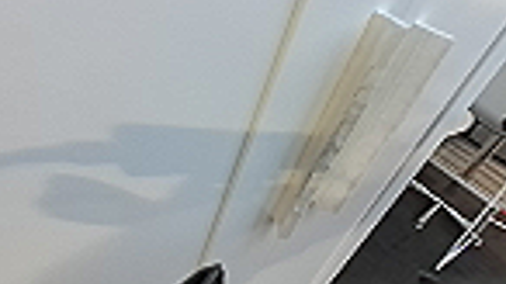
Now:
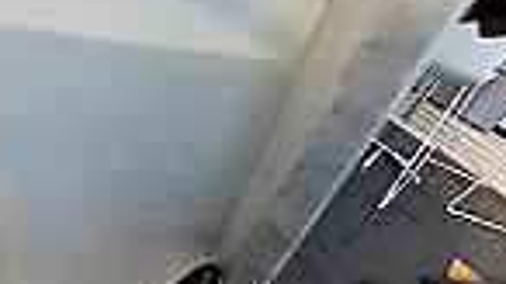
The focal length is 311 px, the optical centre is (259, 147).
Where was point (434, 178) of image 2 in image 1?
[498, 241]
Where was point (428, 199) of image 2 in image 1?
[490, 264]
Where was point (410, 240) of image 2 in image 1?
out of view
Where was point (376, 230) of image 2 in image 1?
out of view
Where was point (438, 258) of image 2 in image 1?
out of view
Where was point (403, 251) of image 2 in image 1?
out of view
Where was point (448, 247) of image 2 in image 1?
out of view
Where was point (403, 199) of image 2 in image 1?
[463, 261]
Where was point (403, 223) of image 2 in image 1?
out of view
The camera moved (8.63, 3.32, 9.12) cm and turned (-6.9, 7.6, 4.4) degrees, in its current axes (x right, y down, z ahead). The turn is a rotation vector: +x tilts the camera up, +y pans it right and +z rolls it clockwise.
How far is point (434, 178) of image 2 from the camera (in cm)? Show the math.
Match in image 1: (498, 241)
Lens distortion: small
Without the rotation = (498, 241) rotated by (6.9, -7.6, -4.4) degrees = (438, 180)
Shift in x = 438 − 434 = 4 px, too small to triangulate
Estimated depth ≈ 208.1 cm
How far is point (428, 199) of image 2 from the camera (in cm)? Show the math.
Match in image 1: (490, 264)
Lens distortion: small
Without the rotation = (490, 264) rotated by (6.9, -7.6, -4.4) degrees = (431, 201)
Shift in x = 431 − 428 = 3 px, too small to triangulate
Estimated depth ≈ 187.9 cm
